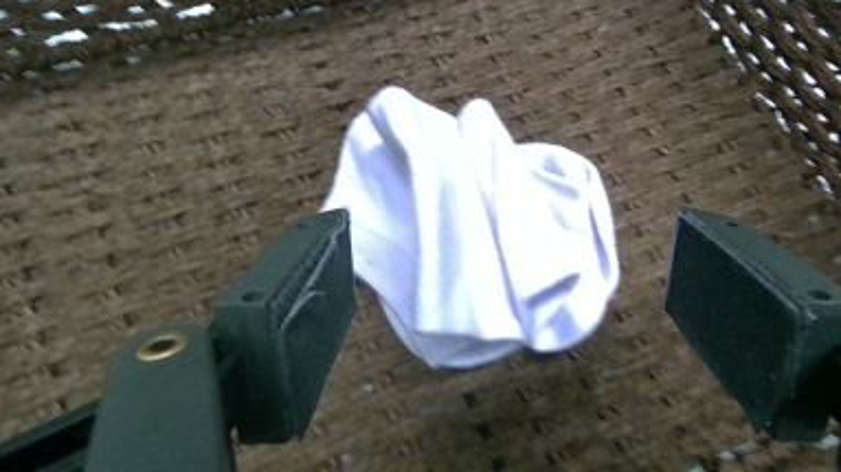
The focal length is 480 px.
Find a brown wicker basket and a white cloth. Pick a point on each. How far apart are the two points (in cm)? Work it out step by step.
Brown wicker basket: at (176, 115), depth: about 19.5 cm
White cloth: at (486, 253), depth: about 15.4 cm
Difference across the image: about 13.6 cm
Depth difference = 19.5 - 15.4 = 4.1 cm
Total distance = sqrt(difference across the image^2 + depth difference^2) = sqrt(13.6^2 + 4.1^2) = 14.2 cm
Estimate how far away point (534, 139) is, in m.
0.213
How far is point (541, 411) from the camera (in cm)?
17.6
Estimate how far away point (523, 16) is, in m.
0.233
